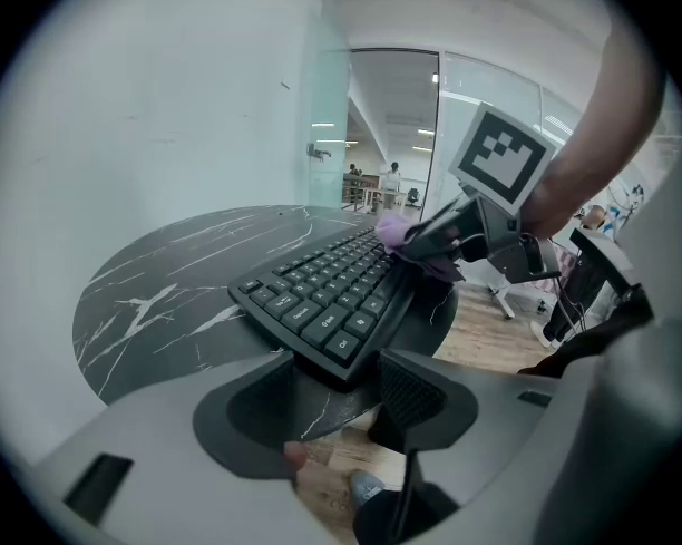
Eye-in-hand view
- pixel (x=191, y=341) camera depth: 4.0 inches
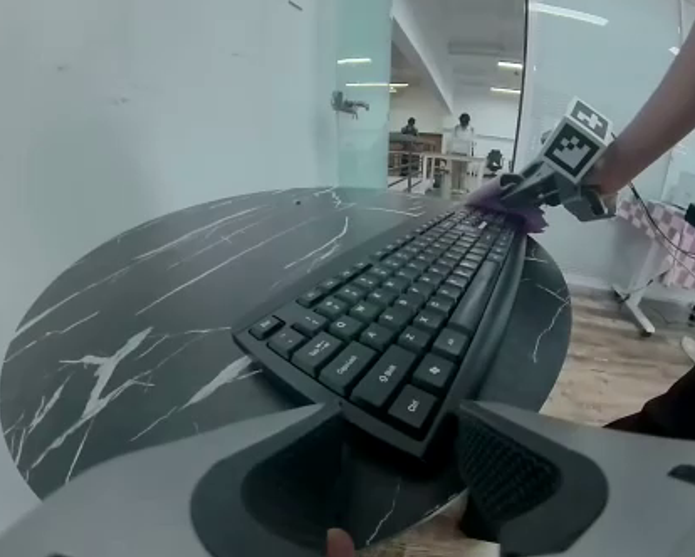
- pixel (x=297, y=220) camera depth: 17.4 inches
